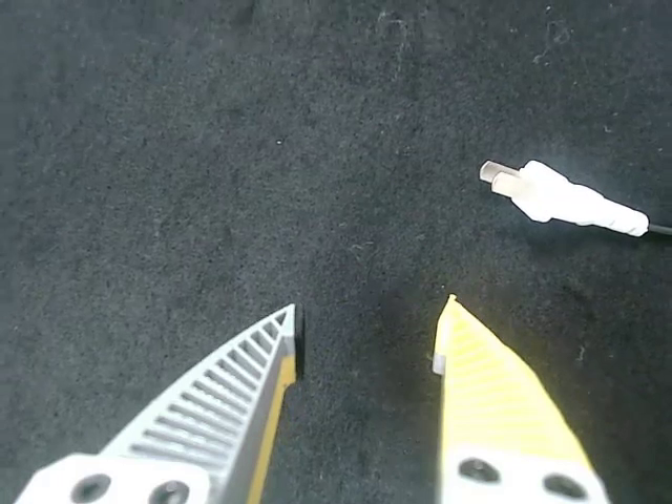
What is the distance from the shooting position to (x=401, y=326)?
15.8 centimetres

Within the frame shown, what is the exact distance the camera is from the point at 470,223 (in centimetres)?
16.0

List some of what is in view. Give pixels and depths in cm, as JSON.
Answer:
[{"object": "white plug", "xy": [567, 201], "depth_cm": 14.9}]

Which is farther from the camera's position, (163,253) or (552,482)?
(163,253)

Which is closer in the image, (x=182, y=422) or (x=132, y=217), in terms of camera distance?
(x=182, y=422)

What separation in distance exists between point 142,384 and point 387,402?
0.268 ft

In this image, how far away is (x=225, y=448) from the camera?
0.08m

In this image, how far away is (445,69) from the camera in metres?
0.17

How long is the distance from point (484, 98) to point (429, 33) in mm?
30

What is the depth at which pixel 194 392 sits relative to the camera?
97 millimetres

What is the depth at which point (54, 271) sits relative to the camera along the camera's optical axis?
0.545ft

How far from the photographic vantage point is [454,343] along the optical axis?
0.12 m

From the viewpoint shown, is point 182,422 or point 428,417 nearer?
point 182,422

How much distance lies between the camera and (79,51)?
0.571 ft

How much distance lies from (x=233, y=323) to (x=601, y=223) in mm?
123

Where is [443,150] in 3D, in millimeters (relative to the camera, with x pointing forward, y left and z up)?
(163, -40, 32)

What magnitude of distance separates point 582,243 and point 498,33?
0.254ft

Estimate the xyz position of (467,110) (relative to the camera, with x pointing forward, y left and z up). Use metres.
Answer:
(0.164, -0.049, 0.046)
